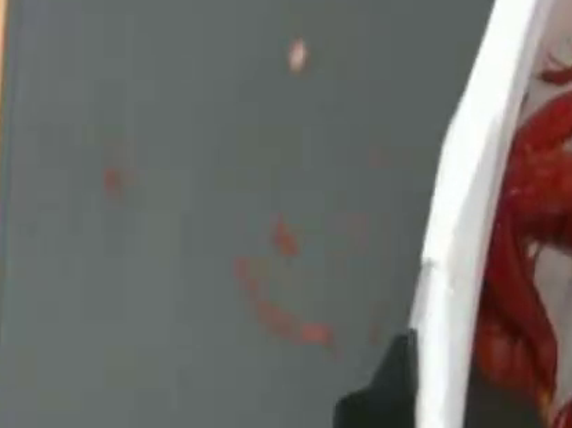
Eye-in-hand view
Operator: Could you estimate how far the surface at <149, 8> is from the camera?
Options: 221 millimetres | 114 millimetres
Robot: 221 millimetres
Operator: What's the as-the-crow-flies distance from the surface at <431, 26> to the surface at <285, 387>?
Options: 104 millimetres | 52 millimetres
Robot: 104 millimetres
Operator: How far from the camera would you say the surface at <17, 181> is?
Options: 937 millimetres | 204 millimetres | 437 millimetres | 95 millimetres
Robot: 204 millimetres
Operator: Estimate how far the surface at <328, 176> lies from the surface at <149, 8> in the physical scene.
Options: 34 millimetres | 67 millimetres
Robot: 67 millimetres
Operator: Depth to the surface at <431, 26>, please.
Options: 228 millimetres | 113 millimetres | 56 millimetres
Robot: 228 millimetres
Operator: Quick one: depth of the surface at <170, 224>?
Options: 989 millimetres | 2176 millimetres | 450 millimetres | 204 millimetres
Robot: 204 millimetres
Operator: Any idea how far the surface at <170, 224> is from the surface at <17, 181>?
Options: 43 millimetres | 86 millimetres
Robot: 43 millimetres
